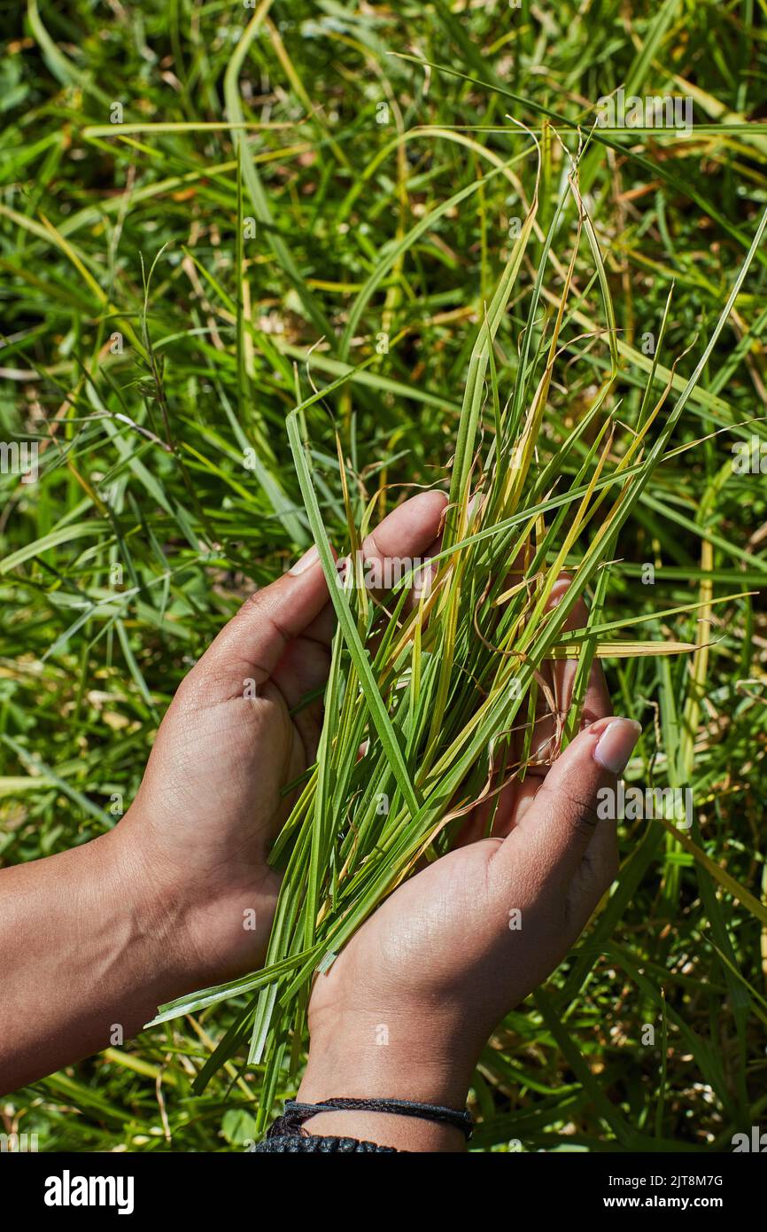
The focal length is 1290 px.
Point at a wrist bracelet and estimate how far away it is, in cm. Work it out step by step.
Position in the image: (369, 1105)
Edges: (268, 1130), (468, 1112)
Size in the image = √((468 − 268)² + (1130 − 1112)²) = 201 px
True size ≈ 6.3 cm
Depth = focal length × true size ÷ size in the image = 1290 × 6.3 ÷ 201 = 40.4 cm
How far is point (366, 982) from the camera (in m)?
0.413
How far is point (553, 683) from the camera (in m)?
0.444
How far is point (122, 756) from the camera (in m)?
0.585
